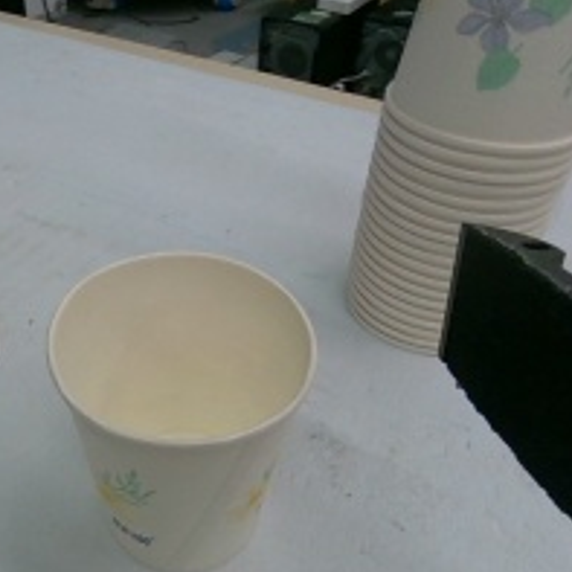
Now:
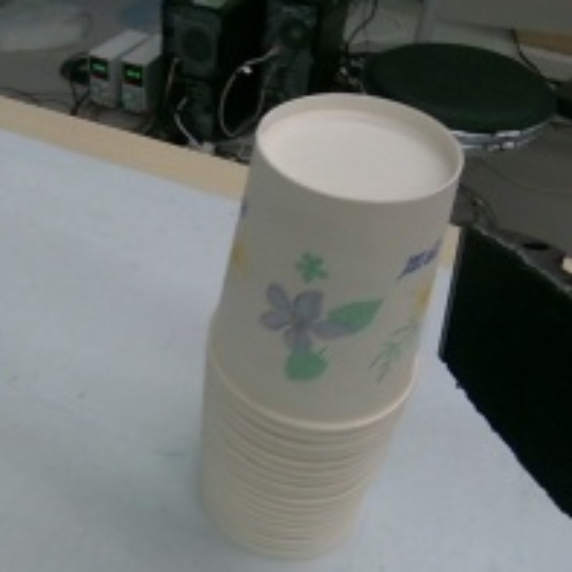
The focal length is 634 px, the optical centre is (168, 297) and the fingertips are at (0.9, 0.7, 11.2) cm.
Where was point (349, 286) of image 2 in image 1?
out of view
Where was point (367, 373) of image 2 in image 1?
[557, 80]
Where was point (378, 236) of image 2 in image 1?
out of view
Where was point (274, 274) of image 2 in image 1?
out of view
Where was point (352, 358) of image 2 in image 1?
[544, 58]
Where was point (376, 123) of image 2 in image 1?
out of view
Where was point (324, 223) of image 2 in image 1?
out of view
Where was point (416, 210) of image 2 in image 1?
out of view
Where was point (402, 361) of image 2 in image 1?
out of view
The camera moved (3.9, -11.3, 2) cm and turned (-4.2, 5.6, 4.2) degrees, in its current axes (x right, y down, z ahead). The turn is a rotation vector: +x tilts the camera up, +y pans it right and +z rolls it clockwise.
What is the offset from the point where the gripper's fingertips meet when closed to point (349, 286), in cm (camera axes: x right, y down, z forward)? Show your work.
Match in image 1: out of view, so can't triangulate
Depth ≈ 16.1 cm
Right of the camera = (x - centre x) × depth / focal length = (349 - 168) × 16.1 / 634 = 4.6 cm
Down from the camera = (y - centre y) × depth / focal length = (286 - 297) × 16.1 / 634 = -0.3 cm
Offset = (right, down, depth) - fingertips = (4.6, -0.3, 16.1) - (0.9, 0.7, 11.2) = (3.7, -1.0, 4.9) cm
If I closed now, would that point be between the fingertips? no
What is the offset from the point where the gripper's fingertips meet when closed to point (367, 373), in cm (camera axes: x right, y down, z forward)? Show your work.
Match in image 1: (557, 80)
Lens distortion: small
Without the rotation = (557, 80) rotated by (4.2, -5.6, -4.2) degrees = (468, 14)
Parallax in y = 14 - 373 = -359 px
Pixels from centre = 14 - 297 = -283 px
Depth = (focal length × move down - pixels from centre × move ahead) / parallax = (634 × (-11.3) - (-283) × 2) / (-359) = (-7164.2 - (-566)) / (-359) = -6598.2 / (-359) = 18.4 cm
Right of the camera = (x - centre x) × depth / focal length = (367 - 168) × 18.4 / 634 = 5.8 cm
Down from the camera = (y - centre y) × depth / focal length = (373 - 297) × 18.4 / 634 = 2.2 cm
Offset = (right, down, depth) - fingertips = (5.8, 2.2, 18.4) - (0.9, 0.7, 11.2) = (4.9, 1.5, 7.2) cm
If I closed now, would that point be between the fingertips? no
